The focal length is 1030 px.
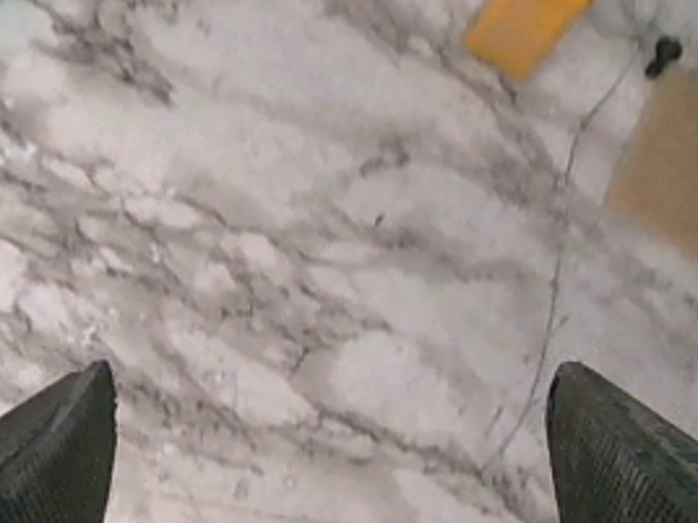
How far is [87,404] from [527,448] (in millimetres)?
376

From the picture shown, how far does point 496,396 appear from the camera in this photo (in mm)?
488

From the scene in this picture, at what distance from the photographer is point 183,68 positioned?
50.5 centimetres

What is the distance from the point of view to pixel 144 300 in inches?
18.22

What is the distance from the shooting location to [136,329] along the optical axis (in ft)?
1.500

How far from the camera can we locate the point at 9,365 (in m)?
0.439

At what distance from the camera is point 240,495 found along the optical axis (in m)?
0.445

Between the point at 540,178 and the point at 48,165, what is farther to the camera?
the point at 540,178

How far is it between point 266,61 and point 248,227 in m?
0.091

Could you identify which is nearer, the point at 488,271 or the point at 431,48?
the point at 488,271

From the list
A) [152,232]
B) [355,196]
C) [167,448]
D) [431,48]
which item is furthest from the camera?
[431,48]

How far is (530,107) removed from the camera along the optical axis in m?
0.545

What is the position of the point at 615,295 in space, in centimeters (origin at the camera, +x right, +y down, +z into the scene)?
(13.6, 1.7, 52.1)

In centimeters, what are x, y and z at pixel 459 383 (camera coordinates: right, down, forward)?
(5.2, 5.8, 48.5)

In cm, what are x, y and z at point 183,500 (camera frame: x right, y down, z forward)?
(-7.1, 10.3, 43.8)

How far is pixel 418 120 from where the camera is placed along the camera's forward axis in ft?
1.728

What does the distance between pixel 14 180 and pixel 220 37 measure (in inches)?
4.95

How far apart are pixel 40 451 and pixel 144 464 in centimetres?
33.8

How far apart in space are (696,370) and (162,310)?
26.8cm

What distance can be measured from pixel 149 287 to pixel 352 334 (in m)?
0.096

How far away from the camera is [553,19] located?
1.609ft

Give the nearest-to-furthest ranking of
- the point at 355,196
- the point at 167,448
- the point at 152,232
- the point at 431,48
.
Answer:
the point at 167,448, the point at 152,232, the point at 355,196, the point at 431,48

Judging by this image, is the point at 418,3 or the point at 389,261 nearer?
the point at 389,261
